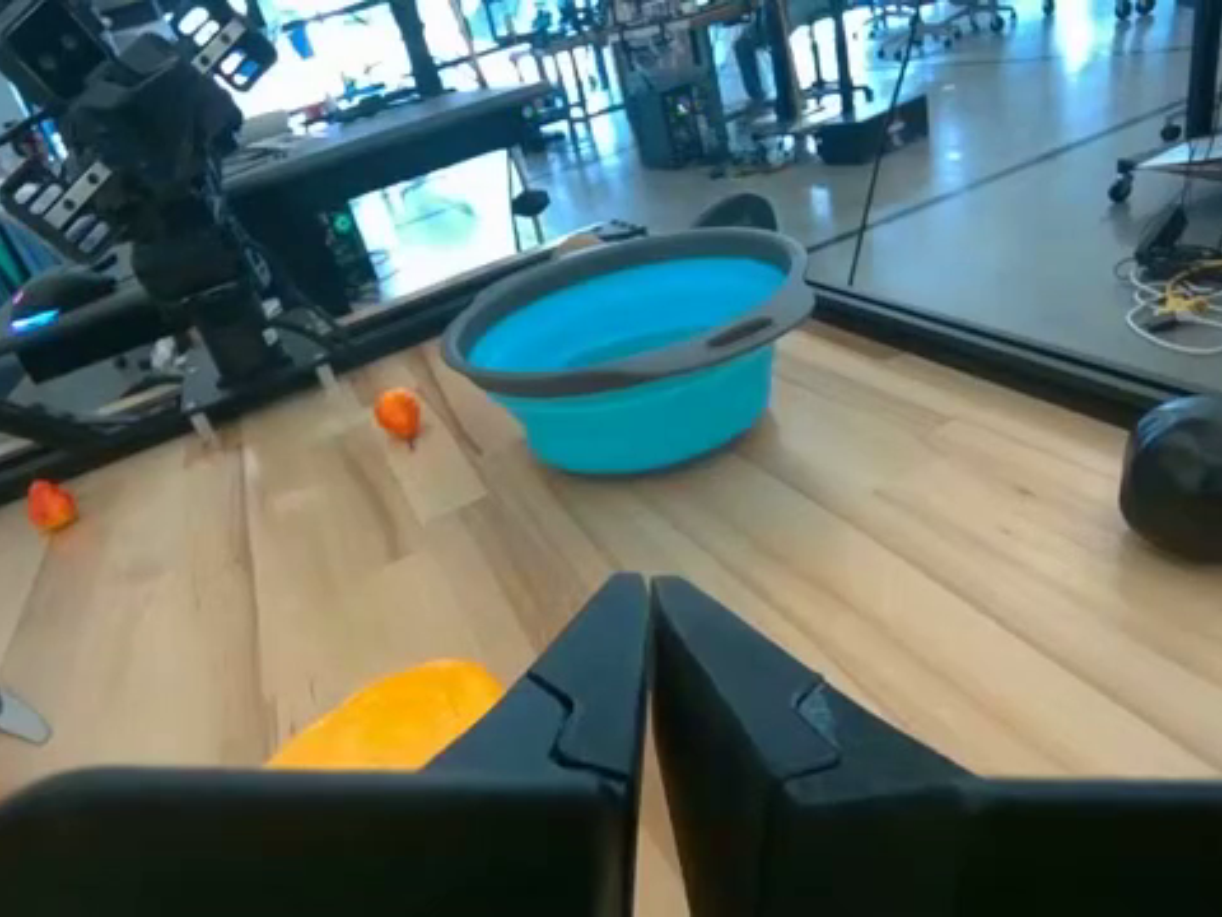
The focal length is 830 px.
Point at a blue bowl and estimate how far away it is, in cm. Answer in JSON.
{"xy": [642, 403], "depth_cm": 38.7}
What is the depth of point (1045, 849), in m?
0.03
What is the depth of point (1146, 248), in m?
2.42
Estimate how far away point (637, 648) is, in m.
0.08
